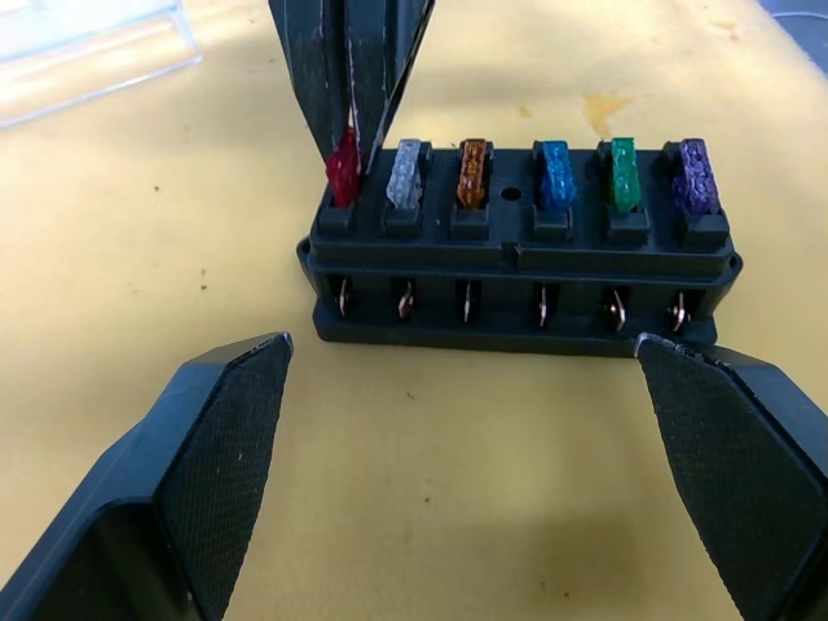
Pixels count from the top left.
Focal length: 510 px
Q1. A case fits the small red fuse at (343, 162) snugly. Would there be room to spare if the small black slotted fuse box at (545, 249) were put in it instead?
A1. no

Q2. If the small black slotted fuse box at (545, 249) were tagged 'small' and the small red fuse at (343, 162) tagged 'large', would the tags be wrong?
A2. yes

